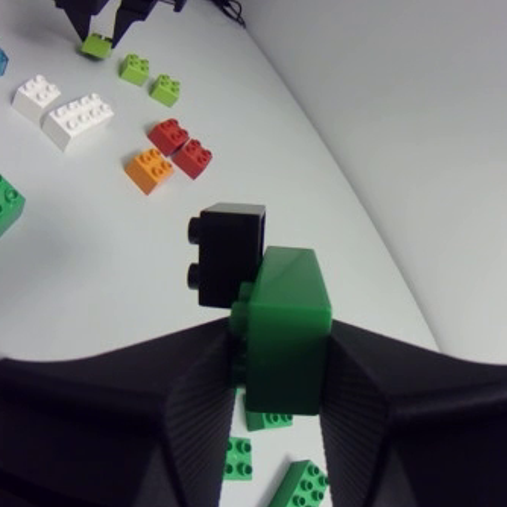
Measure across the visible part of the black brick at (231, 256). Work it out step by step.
True size ≈ 2.0 cm
Opposite edges: (199, 256), (261, 256)
Size in pixels = 261 - 199 = 62 px
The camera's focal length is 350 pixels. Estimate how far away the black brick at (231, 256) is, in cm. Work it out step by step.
Distance = focal length × true size / size in pixels = 350 × 2.0 / 62 = 11.3 cm
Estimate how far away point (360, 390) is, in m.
0.053
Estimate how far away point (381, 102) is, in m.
0.723
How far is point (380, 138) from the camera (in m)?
0.733
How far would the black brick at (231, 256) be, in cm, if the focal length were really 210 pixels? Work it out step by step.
Distance = focal length × true size / size in pixels = 210 × 2.0 / 62 = 6.8 cm
